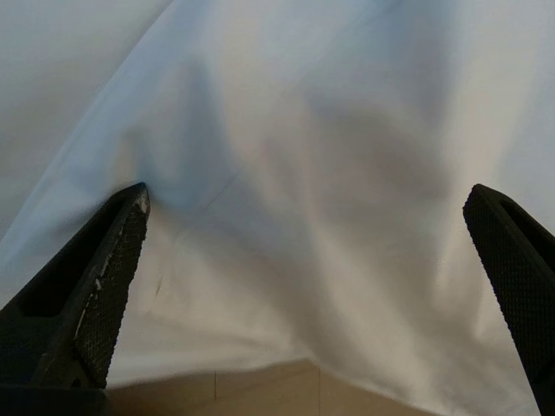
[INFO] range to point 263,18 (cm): 12.2
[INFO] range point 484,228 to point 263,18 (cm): 8.8
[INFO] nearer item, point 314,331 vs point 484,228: point 484,228
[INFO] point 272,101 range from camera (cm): 12.9
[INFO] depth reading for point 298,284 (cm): 15.7
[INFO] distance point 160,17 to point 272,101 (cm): 3.9
